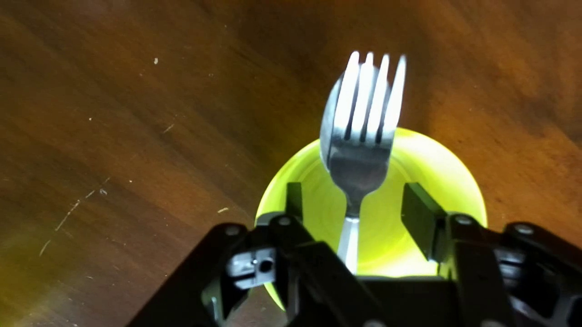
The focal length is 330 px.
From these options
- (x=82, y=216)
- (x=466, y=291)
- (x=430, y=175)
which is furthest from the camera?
(x=82, y=216)

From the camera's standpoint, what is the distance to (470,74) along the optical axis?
0.646ft

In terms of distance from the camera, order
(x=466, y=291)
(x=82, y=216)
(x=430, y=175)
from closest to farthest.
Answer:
(x=466, y=291)
(x=430, y=175)
(x=82, y=216)

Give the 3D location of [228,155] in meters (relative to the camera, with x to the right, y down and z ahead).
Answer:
(-0.040, -0.007, 0.207)

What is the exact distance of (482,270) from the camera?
0.090 metres

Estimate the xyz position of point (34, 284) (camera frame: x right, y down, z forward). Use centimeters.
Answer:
(-17.5, 8.0, 22.7)

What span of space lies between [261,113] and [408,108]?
0.089 meters

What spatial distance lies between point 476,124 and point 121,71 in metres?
0.214

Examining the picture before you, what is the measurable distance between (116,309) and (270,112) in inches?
6.84

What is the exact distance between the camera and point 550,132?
205 millimetres

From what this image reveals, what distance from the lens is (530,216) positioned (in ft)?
0.714

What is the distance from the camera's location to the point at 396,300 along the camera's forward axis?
0.087 meters

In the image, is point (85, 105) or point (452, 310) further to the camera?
point (85, 105)

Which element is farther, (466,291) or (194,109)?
(194,109)

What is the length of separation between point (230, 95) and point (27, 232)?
0.162 m

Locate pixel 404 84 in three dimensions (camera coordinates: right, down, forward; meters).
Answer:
(0.066, -0.048, 0.198)

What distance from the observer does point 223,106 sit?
20.0 centimetres

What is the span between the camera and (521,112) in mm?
202

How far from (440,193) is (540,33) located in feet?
0.359

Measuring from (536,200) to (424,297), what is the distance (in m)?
0.176

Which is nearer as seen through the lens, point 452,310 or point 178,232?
point 452,310

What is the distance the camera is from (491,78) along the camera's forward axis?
0.649 feet

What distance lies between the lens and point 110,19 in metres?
0.188
